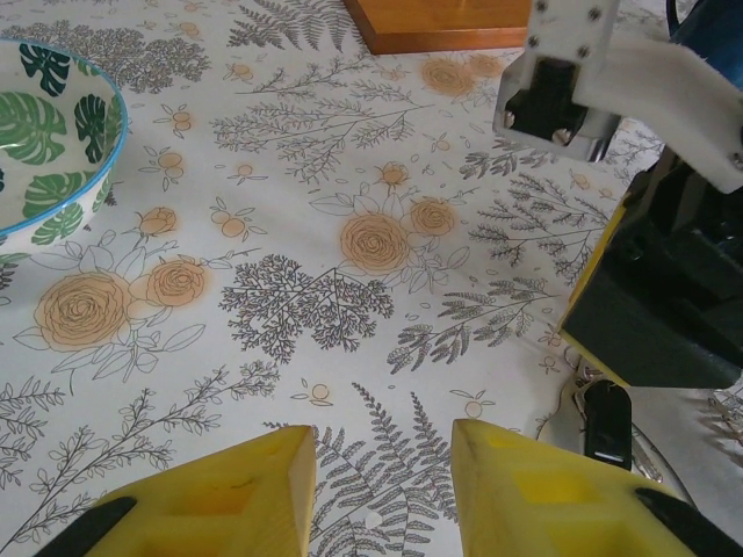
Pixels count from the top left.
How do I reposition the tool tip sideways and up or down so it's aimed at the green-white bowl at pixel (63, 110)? left: 162 millimetres / up: 50 millimetres
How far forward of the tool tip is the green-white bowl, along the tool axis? approx. 173 millimetres
